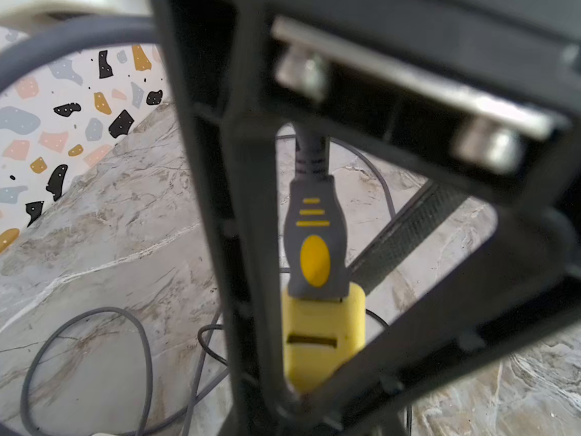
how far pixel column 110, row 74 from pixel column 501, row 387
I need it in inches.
27.3 inches
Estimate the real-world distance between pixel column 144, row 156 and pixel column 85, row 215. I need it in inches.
5.2 inches
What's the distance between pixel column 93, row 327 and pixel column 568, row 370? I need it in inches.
18.4 inches
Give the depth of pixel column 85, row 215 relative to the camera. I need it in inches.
20.0 inches
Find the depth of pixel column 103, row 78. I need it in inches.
23.4 inches
